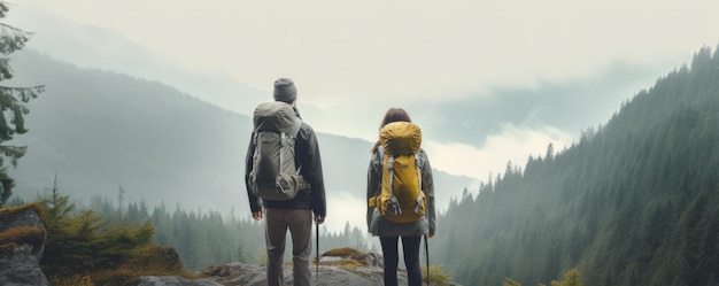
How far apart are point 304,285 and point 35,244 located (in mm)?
6552

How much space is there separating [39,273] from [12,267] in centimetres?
49

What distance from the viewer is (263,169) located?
8477 mm

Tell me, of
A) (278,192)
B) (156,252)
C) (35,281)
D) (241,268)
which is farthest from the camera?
(241,268)

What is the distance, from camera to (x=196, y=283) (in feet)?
40.7

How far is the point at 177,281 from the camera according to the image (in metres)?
11.9

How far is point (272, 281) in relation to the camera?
9.29 metres

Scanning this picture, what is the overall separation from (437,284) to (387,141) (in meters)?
8.88

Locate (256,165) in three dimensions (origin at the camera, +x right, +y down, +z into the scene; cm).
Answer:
(-156, 35, 852)

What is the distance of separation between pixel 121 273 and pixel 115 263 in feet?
4.63

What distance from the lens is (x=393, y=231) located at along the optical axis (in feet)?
29.2

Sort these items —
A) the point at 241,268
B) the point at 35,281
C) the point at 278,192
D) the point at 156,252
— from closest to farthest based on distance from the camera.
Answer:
1. the point at 278,192
2. the point at 35,281
3. the point at 156,252
4. the point at 241,268

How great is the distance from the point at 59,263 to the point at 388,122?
29.0ft

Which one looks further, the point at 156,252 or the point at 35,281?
the point at 156,252

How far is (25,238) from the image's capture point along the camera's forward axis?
37.7 ft

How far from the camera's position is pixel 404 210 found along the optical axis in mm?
8805

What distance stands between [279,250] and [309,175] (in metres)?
1.37

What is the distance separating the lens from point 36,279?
10617 mm

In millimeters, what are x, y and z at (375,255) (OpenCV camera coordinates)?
(584, 4237, 21078)

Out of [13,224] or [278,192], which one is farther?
[13,224]

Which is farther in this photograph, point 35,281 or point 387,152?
point 35,281

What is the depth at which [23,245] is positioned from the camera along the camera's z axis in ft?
37.3

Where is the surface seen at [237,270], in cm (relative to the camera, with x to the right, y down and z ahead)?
(-378, 394, 1730)
